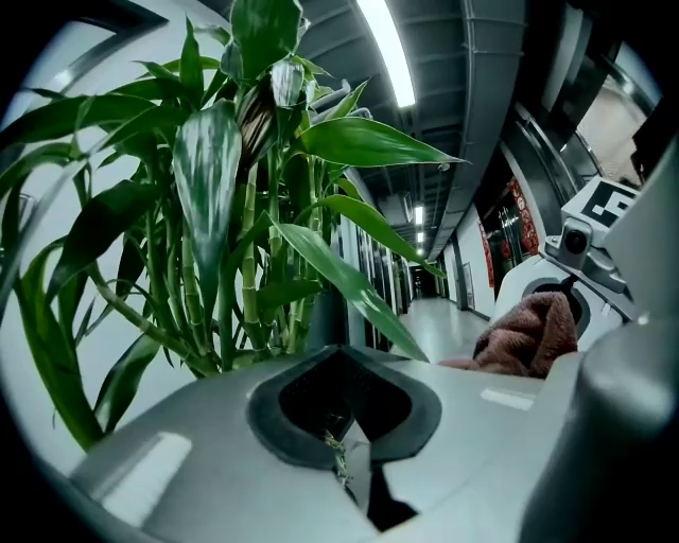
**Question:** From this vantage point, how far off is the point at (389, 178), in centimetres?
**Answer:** 259.4 cm

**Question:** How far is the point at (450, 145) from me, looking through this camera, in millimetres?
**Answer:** 1867 mm

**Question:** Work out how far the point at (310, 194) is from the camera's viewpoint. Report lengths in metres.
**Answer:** 0.230 m

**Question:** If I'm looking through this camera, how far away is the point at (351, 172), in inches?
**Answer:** 86.7 in

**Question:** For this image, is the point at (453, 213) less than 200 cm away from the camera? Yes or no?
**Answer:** No

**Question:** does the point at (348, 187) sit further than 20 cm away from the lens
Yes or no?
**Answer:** Yes

